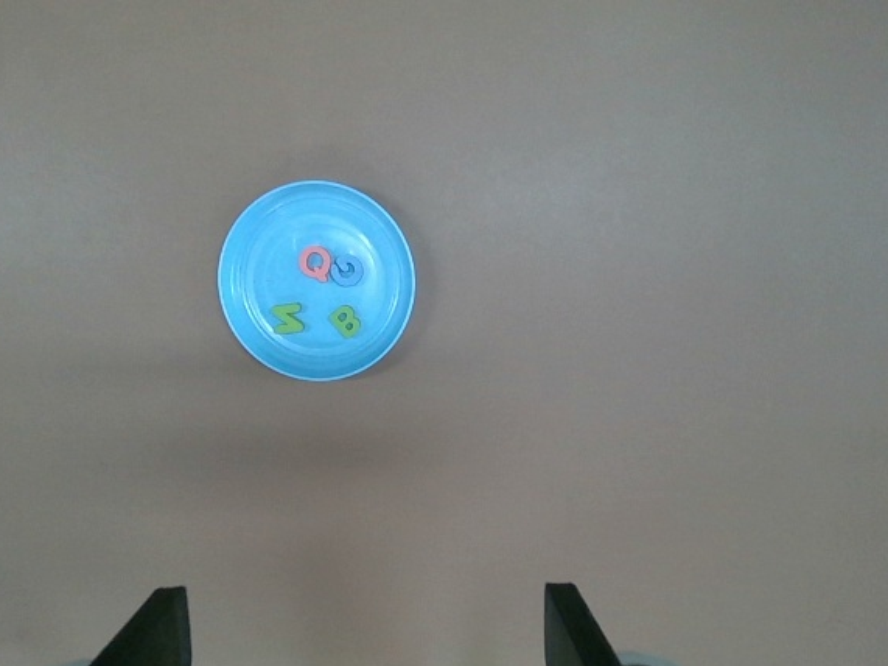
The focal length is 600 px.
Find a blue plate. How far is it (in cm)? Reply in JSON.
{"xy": [251, 251], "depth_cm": 61.1}
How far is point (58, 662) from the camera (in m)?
0.728
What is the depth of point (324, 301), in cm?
62.3
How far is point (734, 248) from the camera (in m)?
0.595
